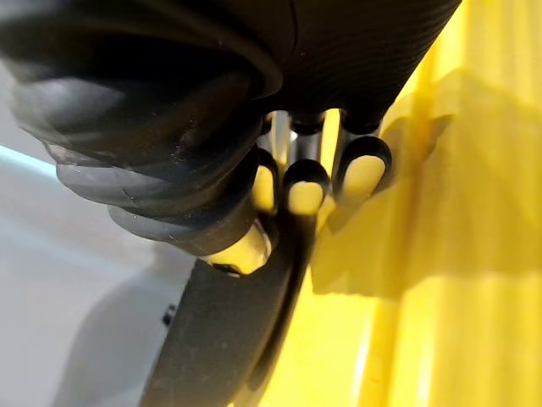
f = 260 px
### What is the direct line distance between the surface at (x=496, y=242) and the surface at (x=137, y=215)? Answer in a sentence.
That's roughly 12.9 cm.

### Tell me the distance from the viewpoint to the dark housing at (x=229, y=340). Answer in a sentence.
It's 12.5 cm away.

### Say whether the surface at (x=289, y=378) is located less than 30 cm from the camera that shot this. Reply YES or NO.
YES

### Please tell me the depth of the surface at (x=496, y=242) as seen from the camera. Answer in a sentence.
It's about 10.0 cm away.

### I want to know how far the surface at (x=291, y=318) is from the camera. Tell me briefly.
Estimated at 14.3 cm.

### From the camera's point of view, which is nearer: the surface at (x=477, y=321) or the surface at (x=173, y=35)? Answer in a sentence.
The surface at (x=173, y=35) is closer.

